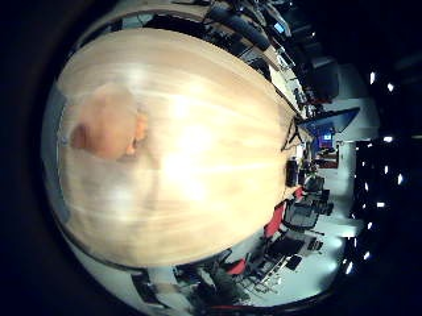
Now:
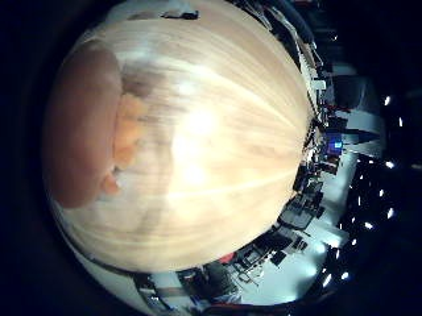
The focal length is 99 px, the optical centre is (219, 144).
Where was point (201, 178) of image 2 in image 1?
[178, 158]
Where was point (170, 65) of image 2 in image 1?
[157, 95]
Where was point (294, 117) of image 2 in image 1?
[259, 116]
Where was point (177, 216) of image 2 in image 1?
[163, 188]
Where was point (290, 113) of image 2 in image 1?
[253, 113]
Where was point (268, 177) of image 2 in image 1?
[239, 164]
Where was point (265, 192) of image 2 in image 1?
[241, 179]
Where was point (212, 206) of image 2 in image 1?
[189, 182]
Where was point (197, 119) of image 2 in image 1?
[173, 123]
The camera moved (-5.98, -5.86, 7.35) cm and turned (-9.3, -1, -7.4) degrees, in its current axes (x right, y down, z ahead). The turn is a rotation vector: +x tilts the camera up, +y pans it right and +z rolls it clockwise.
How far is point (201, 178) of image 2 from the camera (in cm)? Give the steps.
In image 1: (178, 158)
Lens distortion: small
Without the rotation = (178, 158) rotated by (9.3, 1, 7.4) degrees = (180, 137)
Disparity in y = 137 - 178 = -41 px
Pixels from centre = 137 - 144 = -7 px
Depth = (focal length * move down - pixels from centre * move ahead) / disparity = (99 * (-5.86) - (-7) * 7.35) / (-41) = (-580.14 - (-51.45)) / (-41) = -528.69 / (-41) = 12.9 cm
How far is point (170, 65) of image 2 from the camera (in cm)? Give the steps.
In image 1: (157, 95)
Lens distortion: too large to triangulate
Estimated depth ~ 8.3 cm
